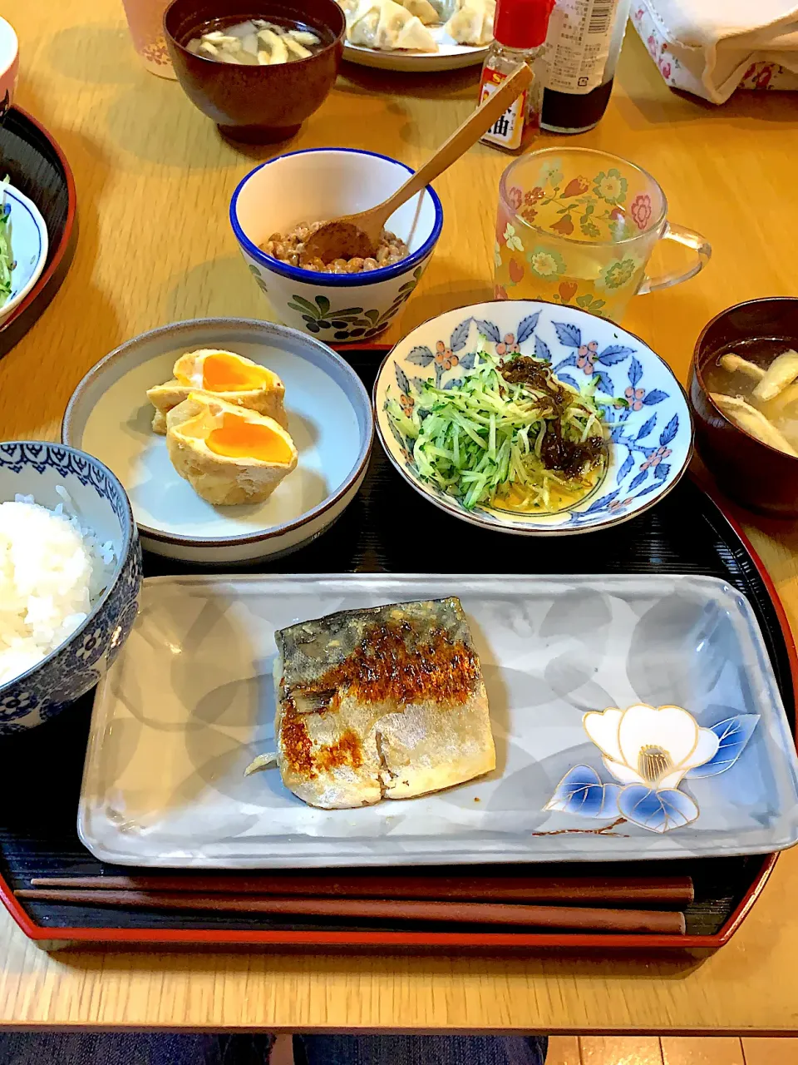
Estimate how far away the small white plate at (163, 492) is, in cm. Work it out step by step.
Edge pixels: (61, 434), (374, 434)
Actual size ≈ 14.6 cm
Size in the image = 374 - 61 = 313 px
Focal length ≈ 970 px
Depth = focal length · actual size / size in the image = 970 · 14.6 / 313 = 45.2 cm
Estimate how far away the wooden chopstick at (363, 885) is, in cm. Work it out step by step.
Edge pixels: (33, 881), (693, 881)
Actual size ≈ 22.6 cm
Size in the image = 693 - 33 = 660 px
Depth = focal length · actual size / size in the image = 970 · 22.6 / 660 = 33.2 cm
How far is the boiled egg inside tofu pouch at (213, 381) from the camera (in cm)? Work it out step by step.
Edge pixels: (146, 393), (284, 387)
Actual size ≈ 6.3 cm
Size in the image = √((284 - 146)² + (393 - 387)²) = 138 px
Depth = focal length · actual size / size in the image = 970 · 6.3 / 138 = 44.3 cm
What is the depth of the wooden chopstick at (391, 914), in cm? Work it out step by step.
Edge pixels: (16, 893), (686, 923)
Actual size ≈ 22.6 cm
Size in the image = √((686 - 16)² + (923 - 893)²) = 671 px
Depth = focal length · actual size / size in the image = 970 · 22.6 / 671 = 32.7 cm
